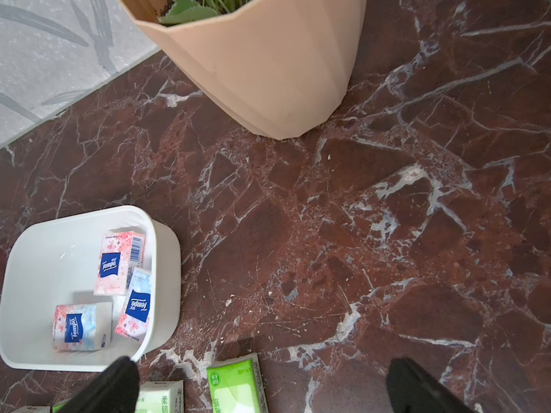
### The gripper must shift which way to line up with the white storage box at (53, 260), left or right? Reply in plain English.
From what I can see, left.

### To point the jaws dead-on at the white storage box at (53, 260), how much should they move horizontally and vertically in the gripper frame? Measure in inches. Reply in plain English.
Move 12.5 inches left and 5.6 inches down.

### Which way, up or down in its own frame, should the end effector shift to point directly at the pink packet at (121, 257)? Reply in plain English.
Go down.

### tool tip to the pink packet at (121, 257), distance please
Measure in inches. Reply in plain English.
11.8 inches from the fingertips.

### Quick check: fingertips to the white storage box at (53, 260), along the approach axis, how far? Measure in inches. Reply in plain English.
Looks like 10.3 inches.

